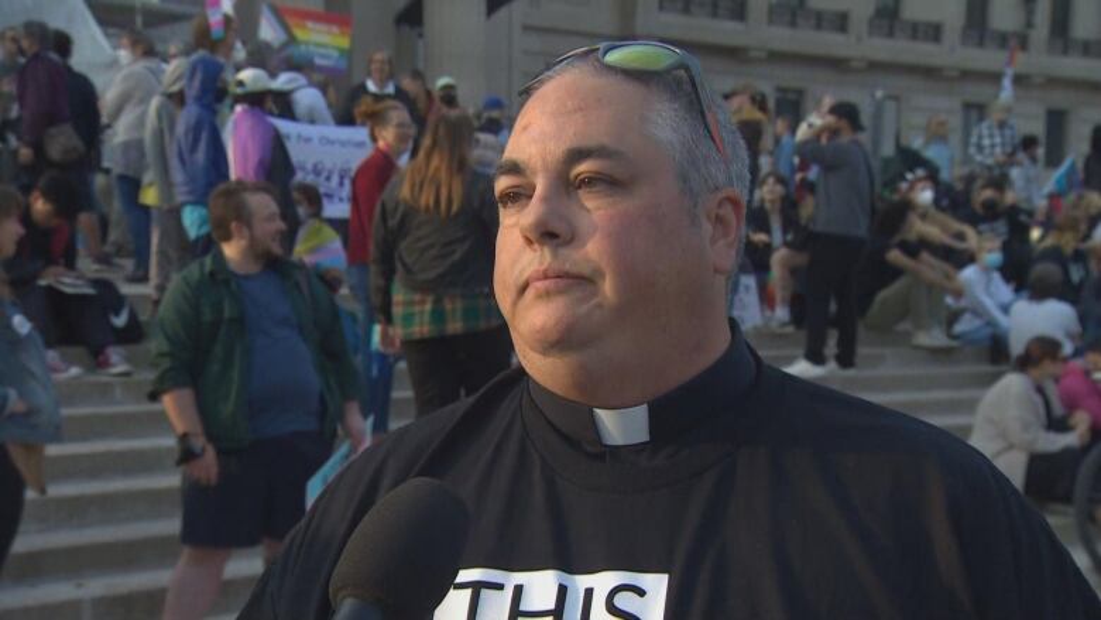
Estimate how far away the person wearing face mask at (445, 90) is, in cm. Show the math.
Endpoints: (444, 75), (449, 109)
Actual size ≈ 29.6 cm
Size in the image = √((449 - 444)² + (109 - 75)²) = 34 px
Focal length ≈ 1300 px
Depth = focal length × actual size / size in the image = 1300 × 29.6 / 34 = 1131.8 cm
